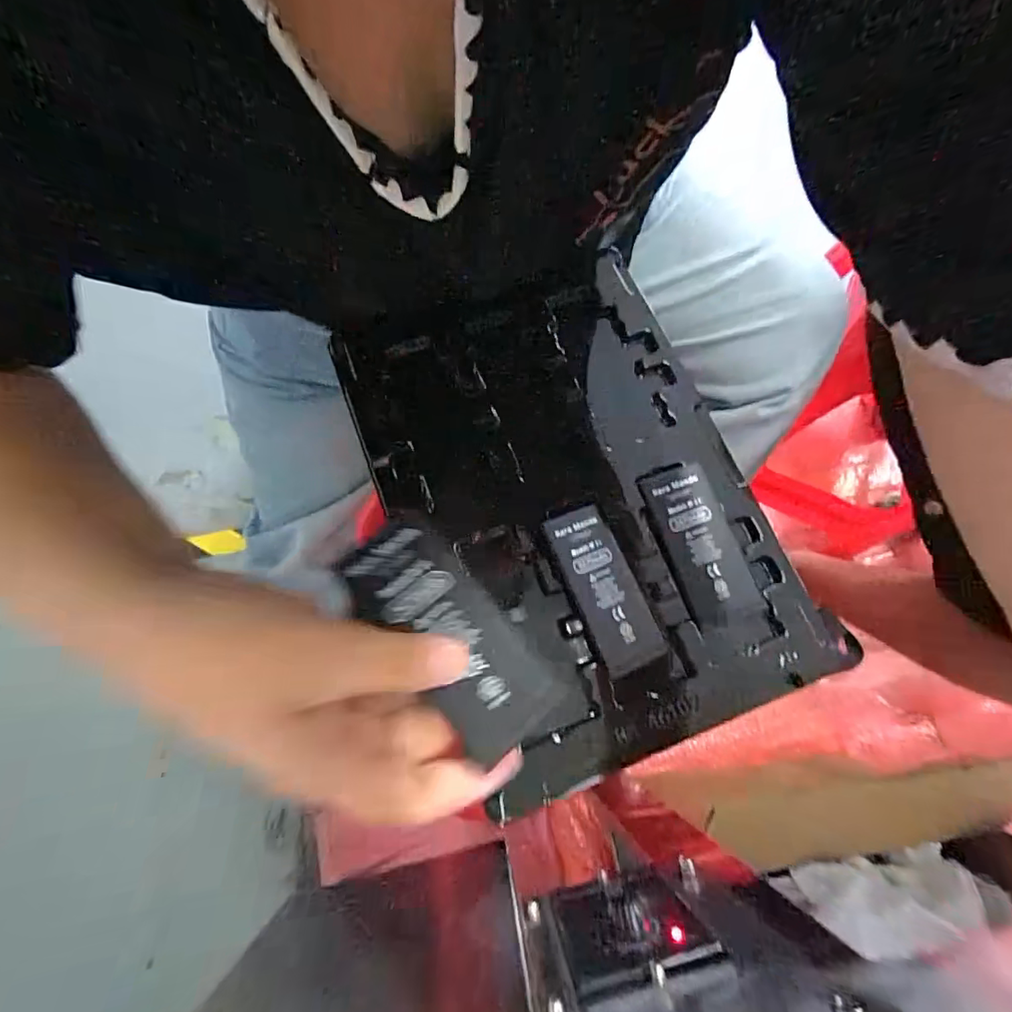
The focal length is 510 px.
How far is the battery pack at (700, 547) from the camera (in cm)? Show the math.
Endpoints: (664, 468), (737, 627)
True size ≈ 11.1 cm
Apparent size = √((737 − 664)² + (627 − 468)²) = 175 px
Depth = focal length × true size ÷ apparent size = 510 × 11.1 ÷ 175 = 32.3 cm
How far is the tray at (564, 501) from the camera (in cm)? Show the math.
Endpoints: (401, 323), (664, 752)
True size ≈ 32.8 cm
Apparent size = √((664 − 401)² + (752 − 323)²) = 503 px
Depth = focal length × true size ÷ apparent size = 510 × 32.8 ÷ 503 = 33.3 cm
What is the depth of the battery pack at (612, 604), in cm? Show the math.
Endpoints: (567, 512), (641, 669)
True size ≈ 10.6 cm
Apparent size = √((641 − 567)² + (669 − 512)²) = 174 px
Depth = focal length × true size ÷ apparent size = 510 × 10.6 ÷ 174 = 31.1 cm
